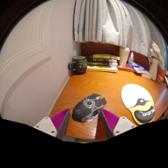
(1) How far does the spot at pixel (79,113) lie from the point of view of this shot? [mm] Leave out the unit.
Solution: 165
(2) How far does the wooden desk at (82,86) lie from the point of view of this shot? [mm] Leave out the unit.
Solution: 306
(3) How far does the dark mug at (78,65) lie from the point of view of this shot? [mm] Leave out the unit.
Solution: 351
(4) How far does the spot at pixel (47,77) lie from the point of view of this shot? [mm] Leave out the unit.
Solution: 185
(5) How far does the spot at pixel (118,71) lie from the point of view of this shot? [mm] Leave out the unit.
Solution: 431
